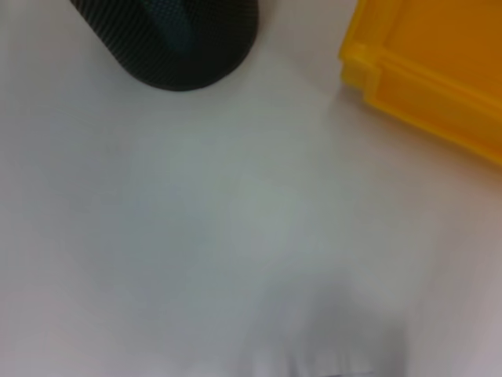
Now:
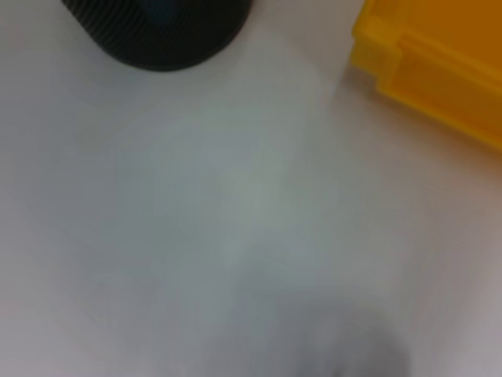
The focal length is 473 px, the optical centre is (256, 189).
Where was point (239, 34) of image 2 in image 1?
[247, 57]
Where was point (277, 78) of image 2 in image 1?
[280, 94]
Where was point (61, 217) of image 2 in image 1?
[94, 218]
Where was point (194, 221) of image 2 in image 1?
[209, 220]
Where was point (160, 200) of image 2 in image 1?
[179, 202]
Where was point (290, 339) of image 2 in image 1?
[295, 323]
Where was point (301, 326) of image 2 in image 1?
[304, 311]
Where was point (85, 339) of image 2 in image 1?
[116, 324]
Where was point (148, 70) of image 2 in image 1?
[169, 90]
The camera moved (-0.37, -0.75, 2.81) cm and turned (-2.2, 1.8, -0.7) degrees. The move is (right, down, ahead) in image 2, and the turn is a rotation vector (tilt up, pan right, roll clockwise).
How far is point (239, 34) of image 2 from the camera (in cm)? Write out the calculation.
In image 1: (247, 57)
Lens distortion: small
With the camera's turn undone = (247, 57) rotated by (2.2, -1.8, 0.7) degrees = (234, 37)
Shift in x = 234 - 239 = -5 px, too small to triangulate
Depth ≈ 20.9 cm
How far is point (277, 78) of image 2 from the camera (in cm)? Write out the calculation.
In image 1: (280, 94)
Lens distortion: small
With the camera's turn undone = (280, 94) rotated by (2.2, -1.8, 0.7) degrees = (267, 75)
Shift in x = 267 - 277 = -10 px
Pixels from centre = 267 - 256 = 11 px
Depth = (focal length × move right - pixels from centre × move ahead) / shift = (473 × (-0.37) - 11 × 2.81) / (-10) = (-175.01 - 30.91) / (-10) = -205.92 / (-10) = 20.6 cm
